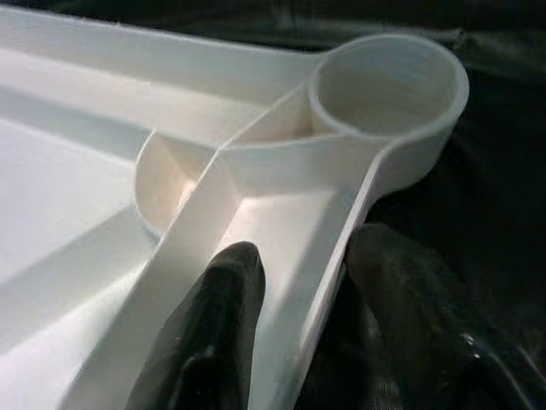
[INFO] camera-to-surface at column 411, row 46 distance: 13.5cm
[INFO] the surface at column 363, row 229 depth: 9.6cm
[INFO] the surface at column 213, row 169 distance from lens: 14.1cm
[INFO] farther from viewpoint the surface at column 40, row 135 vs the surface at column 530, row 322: the surface at column 40, row 135
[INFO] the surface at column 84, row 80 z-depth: 20.7cm
